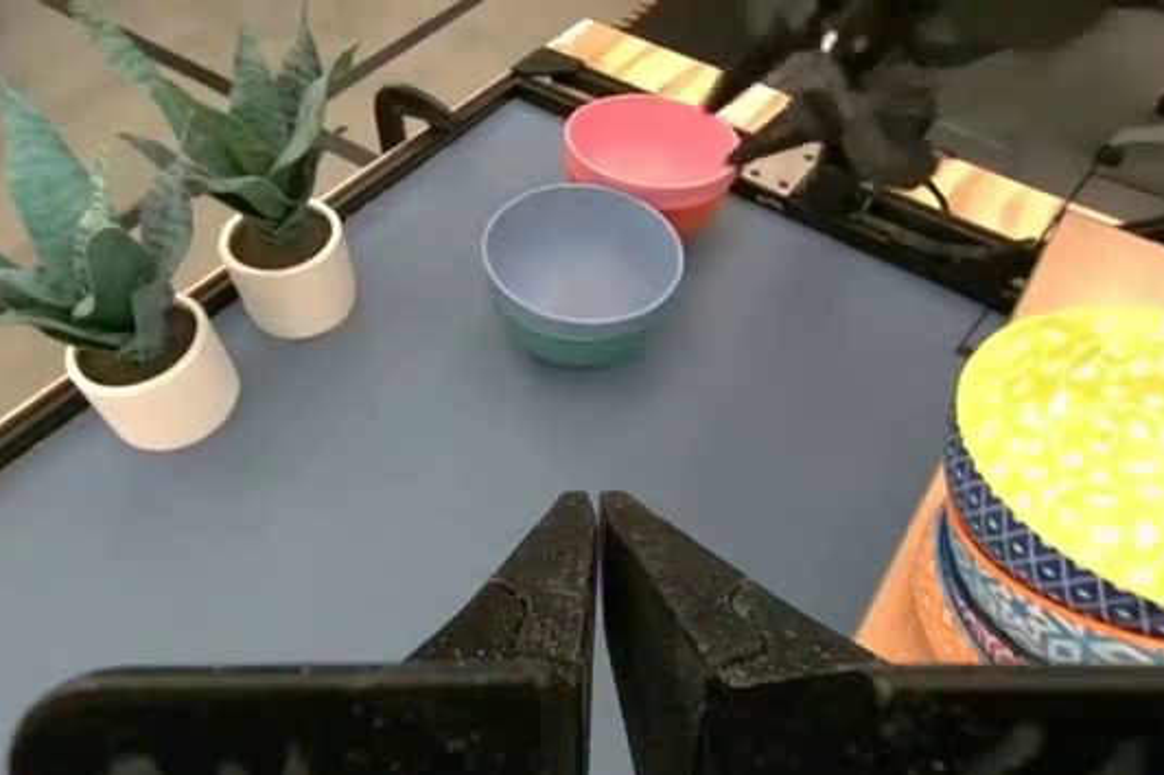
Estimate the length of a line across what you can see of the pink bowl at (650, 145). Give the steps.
Real size ~ 15.6 cm
Edge pixels: (570, 119), (734, 178)
Size in the image = sqrt((734 - 570)**2 + (178 - 119)**2) = 174 px
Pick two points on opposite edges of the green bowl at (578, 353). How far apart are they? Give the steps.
Real size ~ 9.5 cm
Edge pixels: (511, 335), (635, 352)
Size in the image = sqrt((635 - 511)**2 + (352 - 335)**2) = 125 px
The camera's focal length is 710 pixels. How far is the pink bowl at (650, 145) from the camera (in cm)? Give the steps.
Distance = focal length * real size / size in the image = 710 * 15.6 / 174 = 63.7 cm
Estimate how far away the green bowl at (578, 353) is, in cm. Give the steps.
Distance = focal length * real size / size in the image = 710 * 9.5 / 125 = 54.0 cm
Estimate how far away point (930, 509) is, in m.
0.34
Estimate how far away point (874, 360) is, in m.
0.59
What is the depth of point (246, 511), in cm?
49.9
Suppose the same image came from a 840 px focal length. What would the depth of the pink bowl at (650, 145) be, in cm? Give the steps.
Distance = focal length * real size / size in the image = 840 * 15.6 / 174 = 75.3 cm
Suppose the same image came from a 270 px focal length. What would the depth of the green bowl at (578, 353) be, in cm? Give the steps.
Distance = focal length * real size / size in the image = 270 * 9.5 / 125 = 20.5 cm
